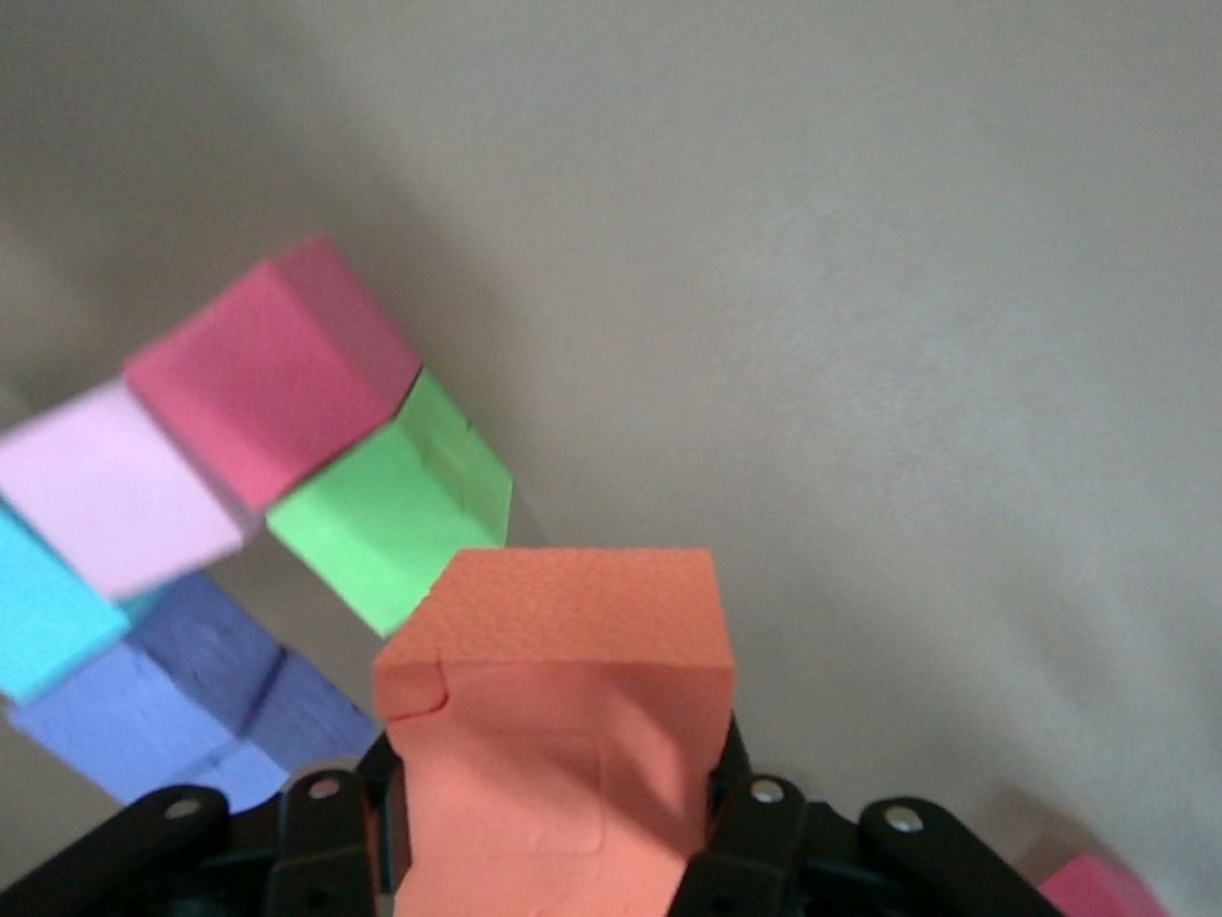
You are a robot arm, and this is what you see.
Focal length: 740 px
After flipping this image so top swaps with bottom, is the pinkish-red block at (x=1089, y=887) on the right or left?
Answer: Right
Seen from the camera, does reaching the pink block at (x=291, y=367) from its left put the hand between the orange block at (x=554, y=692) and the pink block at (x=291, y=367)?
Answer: No
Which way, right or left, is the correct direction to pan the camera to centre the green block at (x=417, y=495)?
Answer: Left
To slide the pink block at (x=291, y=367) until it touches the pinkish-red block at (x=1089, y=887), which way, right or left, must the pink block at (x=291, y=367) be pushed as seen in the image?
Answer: Right
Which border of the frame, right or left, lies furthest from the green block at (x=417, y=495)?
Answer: Right
